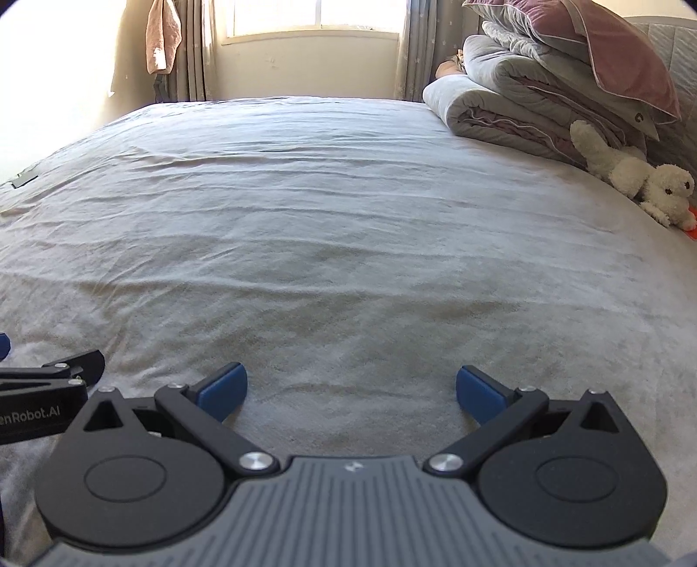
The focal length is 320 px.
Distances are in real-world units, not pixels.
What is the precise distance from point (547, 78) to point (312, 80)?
2.061 metres

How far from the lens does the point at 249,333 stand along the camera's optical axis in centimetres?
16.5

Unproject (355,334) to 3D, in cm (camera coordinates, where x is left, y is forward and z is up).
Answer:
(-0.2, 16.8, -2.3)

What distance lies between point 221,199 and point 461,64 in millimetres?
1967

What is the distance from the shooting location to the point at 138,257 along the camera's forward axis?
0.711 ft

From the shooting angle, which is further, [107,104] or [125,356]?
[107,104]

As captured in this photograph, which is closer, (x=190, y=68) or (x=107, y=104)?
(x=107, y=104)

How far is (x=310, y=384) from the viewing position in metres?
0.140

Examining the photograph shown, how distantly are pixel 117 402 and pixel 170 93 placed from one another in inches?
110.95

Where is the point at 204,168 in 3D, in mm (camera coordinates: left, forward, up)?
(205, 395, 169)

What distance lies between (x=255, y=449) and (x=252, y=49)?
274.6cm

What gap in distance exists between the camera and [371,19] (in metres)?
1.851

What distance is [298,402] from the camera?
0.131 m

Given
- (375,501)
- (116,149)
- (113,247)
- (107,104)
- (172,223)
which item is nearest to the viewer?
(375,501)

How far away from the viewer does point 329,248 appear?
23.4 centimetres

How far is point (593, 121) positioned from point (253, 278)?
0.830 m

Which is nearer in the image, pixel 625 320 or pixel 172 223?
pixel 625 320

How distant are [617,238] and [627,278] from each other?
108 mm

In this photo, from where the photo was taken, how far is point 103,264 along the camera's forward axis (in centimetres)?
20.9

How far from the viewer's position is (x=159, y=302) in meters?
0.178

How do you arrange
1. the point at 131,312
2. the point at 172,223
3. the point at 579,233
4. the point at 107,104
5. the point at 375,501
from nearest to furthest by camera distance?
the point at 375,501, the point at 131,312, the point at 172,223, the point at 579,233, the point at 107,104

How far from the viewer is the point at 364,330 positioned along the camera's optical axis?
0.171 metres

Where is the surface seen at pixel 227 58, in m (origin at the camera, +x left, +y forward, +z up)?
(0.981, 1.933, 1.821)
